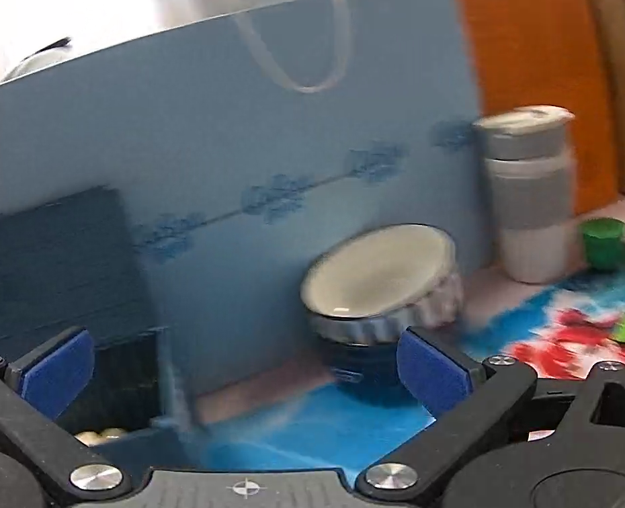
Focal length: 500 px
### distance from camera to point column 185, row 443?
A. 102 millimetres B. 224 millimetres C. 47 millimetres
B

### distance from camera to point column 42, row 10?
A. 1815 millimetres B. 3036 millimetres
B

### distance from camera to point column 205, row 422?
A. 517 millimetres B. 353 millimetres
B

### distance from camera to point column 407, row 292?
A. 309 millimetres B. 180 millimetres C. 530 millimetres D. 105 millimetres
A

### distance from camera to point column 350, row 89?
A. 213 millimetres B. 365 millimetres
B

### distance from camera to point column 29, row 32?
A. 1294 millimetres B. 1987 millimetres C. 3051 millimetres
C

